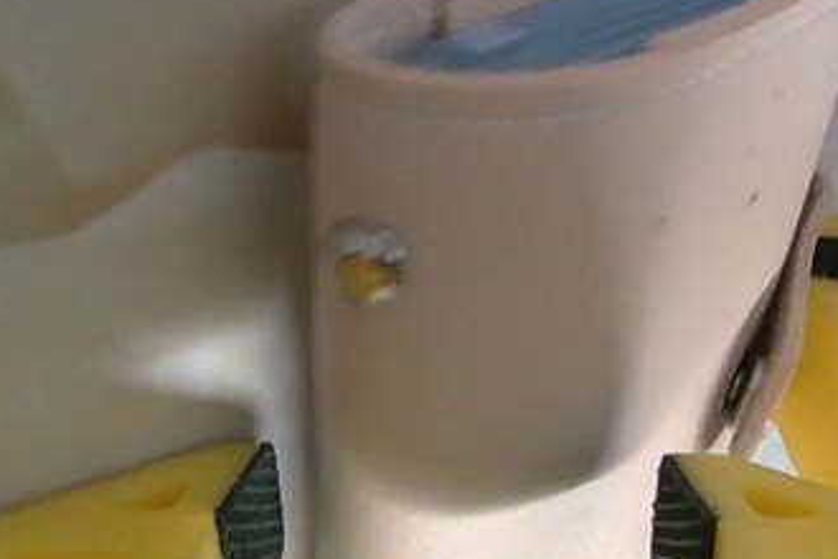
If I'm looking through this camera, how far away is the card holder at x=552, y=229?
79 mm
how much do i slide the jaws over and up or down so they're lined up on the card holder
6 mm right, 30 mm up
